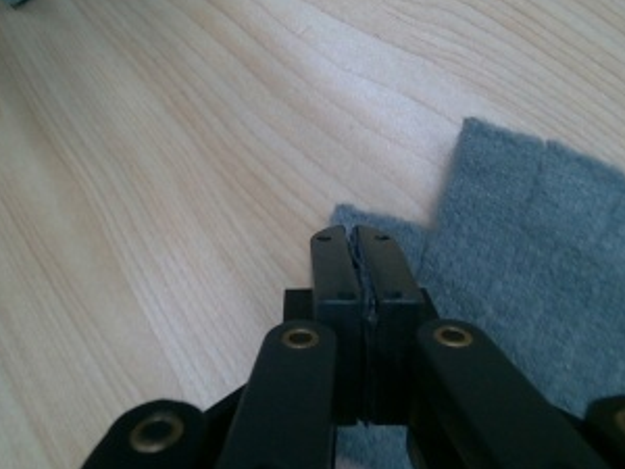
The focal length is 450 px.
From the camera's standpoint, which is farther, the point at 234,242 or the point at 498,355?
the point at 234,242

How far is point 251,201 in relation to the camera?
14.9 cm

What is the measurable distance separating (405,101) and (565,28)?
6.1 cm

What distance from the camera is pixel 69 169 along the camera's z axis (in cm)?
16.0

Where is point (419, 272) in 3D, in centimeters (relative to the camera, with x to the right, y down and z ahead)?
(2.9, 1.0, 12.1)

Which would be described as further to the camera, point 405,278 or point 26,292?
point 26,292

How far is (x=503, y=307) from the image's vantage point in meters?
0.12

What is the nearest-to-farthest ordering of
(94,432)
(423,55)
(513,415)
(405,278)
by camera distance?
1. (513,415)
2. (405,278)
3. (94,432)
4. (423,55)

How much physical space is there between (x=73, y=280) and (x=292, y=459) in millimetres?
127

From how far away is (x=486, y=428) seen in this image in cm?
5.1

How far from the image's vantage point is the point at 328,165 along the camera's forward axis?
149 millimetres

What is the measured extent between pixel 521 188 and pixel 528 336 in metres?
0.04

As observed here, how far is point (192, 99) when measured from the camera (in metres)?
0.16

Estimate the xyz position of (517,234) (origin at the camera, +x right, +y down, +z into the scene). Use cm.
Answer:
(6.1, 0.0, 13.3)

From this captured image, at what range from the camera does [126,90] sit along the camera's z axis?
0.17 metres

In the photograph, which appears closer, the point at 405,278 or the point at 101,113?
the point at 405,278

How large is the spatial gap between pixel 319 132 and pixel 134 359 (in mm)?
94

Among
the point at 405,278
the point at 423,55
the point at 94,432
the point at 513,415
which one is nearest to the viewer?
the point at 513,415

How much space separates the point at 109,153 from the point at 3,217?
43 mm

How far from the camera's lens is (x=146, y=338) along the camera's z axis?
0.14 m

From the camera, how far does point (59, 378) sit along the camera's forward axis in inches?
5.53

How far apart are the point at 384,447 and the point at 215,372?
2.23 inches

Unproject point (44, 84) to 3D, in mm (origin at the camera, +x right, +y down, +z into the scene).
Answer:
(-102, -57, 171)
